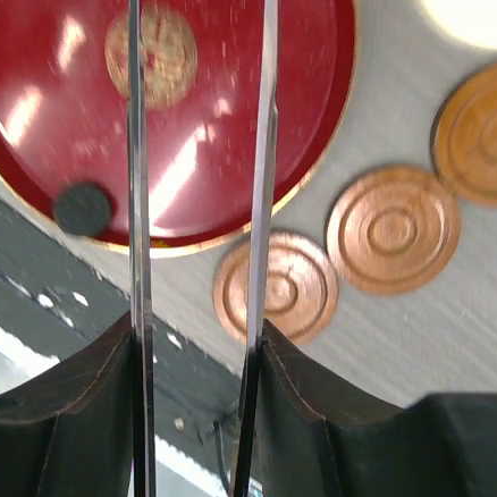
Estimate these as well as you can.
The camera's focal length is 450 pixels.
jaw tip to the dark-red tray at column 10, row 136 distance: 0.290 m
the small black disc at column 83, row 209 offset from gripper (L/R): Left by 0.095 m
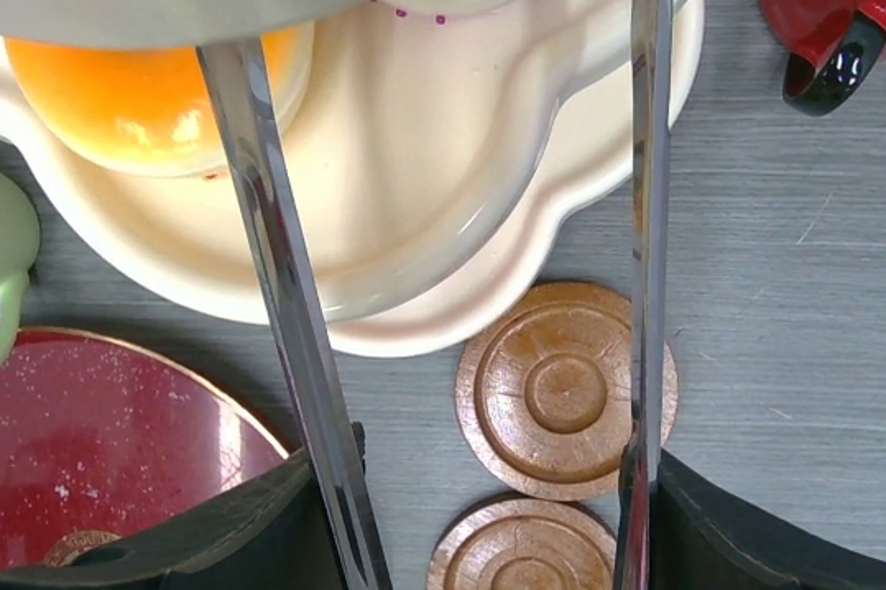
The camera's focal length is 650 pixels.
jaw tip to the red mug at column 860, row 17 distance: 0.200 m
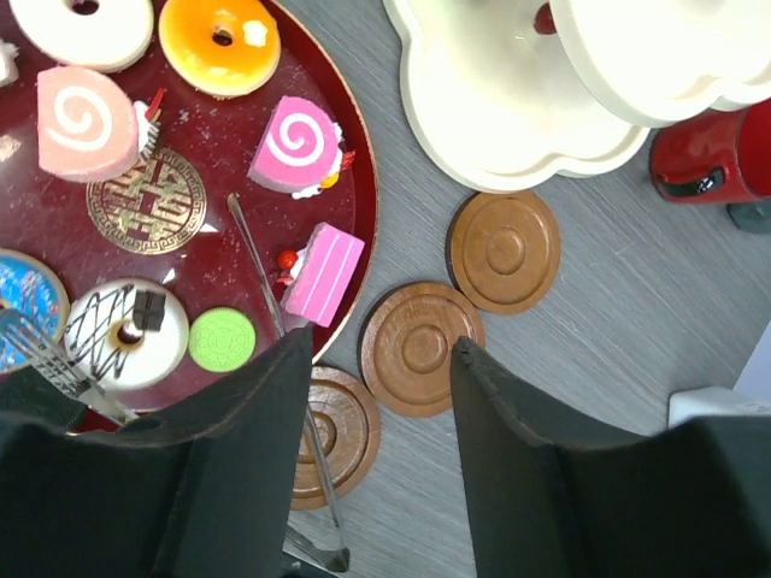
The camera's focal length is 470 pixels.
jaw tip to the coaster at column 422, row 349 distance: 0.233 m
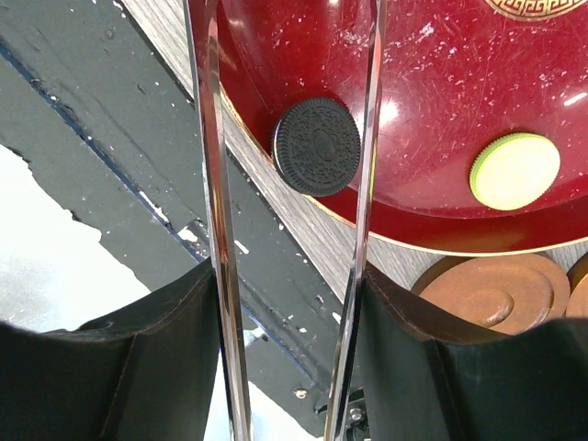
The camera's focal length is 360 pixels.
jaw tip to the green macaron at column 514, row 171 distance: 0.134 m
